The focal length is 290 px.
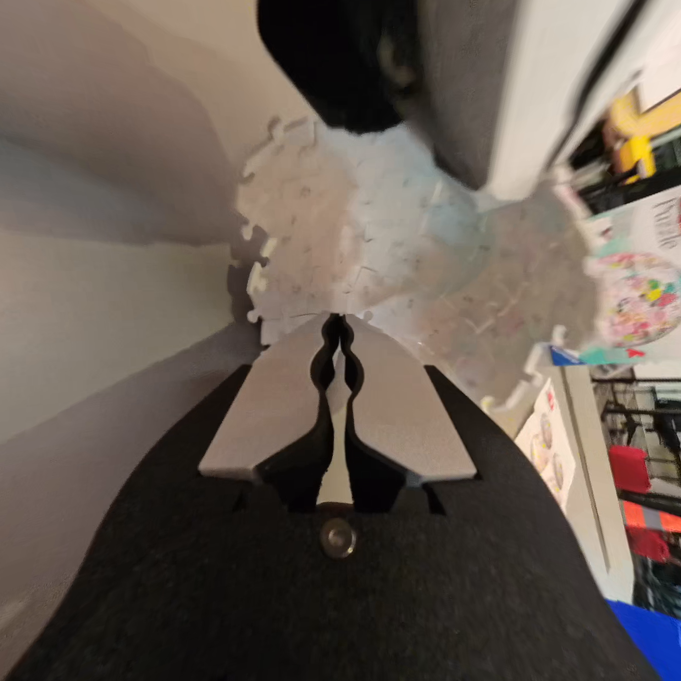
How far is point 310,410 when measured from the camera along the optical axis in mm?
78

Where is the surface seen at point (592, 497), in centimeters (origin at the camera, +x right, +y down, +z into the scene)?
(40.7, 25.4, 46.2)

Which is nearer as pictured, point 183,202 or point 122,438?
point 122,438

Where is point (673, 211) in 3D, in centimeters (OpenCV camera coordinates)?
(36.2, -14.0, 31.0)

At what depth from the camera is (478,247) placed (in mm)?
129

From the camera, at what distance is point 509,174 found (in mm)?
67

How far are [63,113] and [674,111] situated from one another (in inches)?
21.46

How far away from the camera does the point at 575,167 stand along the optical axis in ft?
6.323

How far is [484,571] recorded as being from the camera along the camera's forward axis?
0.046 metres

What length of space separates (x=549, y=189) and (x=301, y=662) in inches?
4.76

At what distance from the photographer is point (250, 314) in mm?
133

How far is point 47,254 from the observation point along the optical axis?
0.096 metres

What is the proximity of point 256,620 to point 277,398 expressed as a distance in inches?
1.88

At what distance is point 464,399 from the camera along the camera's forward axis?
8.2 cm

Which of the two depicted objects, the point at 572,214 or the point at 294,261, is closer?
the point at 572,214

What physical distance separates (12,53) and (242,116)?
0.270 ft

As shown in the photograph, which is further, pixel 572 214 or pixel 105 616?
pixel 572 214

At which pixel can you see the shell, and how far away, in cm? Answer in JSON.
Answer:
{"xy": [368, 239], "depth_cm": 14.9}
